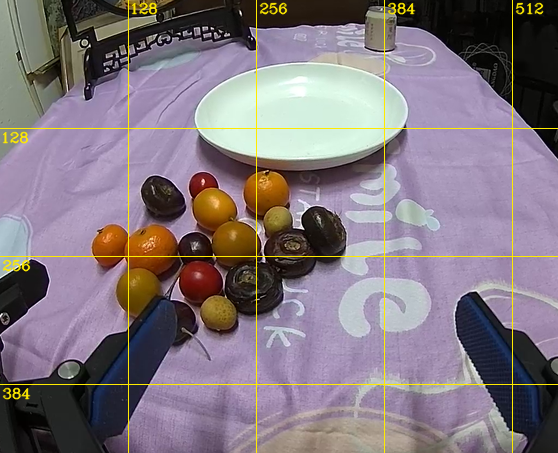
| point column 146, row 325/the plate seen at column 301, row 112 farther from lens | The plate seen at column 301, row 112 |
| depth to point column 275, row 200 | 11.3 inches |
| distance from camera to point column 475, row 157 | 12.8 inches |
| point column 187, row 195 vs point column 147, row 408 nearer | Point column 147, row 408 |
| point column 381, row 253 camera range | 10.2 inches |
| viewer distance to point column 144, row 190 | 11.7 inches |
